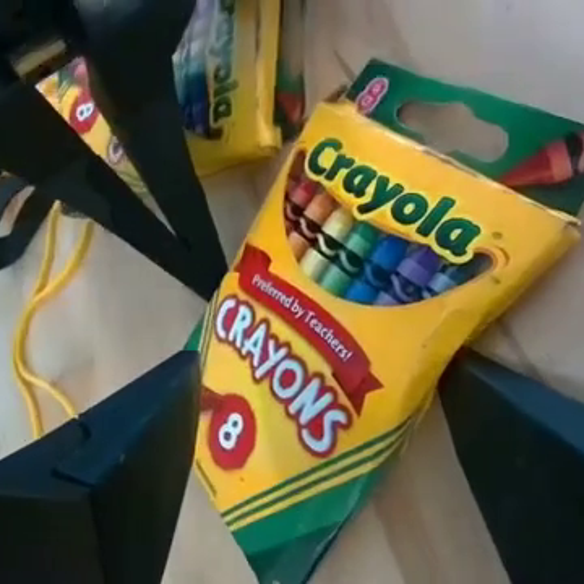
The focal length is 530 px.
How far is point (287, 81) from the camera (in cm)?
14.6
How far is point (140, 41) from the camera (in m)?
0.117
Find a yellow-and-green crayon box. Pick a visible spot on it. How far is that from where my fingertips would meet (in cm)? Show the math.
Where the fingertips would meet: pixel (334, 380), depth ≈ 10.9 cm
Yellow-and-green crayon box: pixel (395, 249), depth ≈ 11.1 cm
Forward = object depth - fingertip depth = 11.1 - 10.9 = 0.2 cm
Right of the fingertips ≈ 1.3 cm
Down from the fingertips ≈ -2.7 cm
Total distance = sqrt(forward^2 + right^2 + down^2) = sqrt(0.2^2 + 1.3^2 + (-2.7)^2) = 3.0 cm
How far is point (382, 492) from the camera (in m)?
0.120
